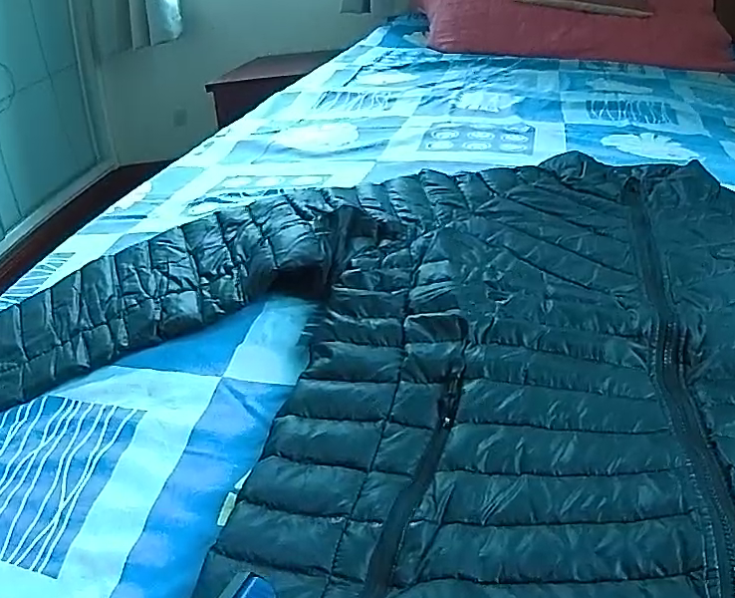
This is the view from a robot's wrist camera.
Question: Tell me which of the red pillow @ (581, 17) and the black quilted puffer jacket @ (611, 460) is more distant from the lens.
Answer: the red pillow

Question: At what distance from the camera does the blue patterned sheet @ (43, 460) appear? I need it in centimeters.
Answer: 40.2 cm

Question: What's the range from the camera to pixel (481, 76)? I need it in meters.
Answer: 1.201 m

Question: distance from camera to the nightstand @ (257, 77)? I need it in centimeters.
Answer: 186.9 cm

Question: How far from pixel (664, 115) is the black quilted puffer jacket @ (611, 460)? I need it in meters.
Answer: 0.835 m

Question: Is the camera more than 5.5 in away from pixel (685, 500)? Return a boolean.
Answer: true

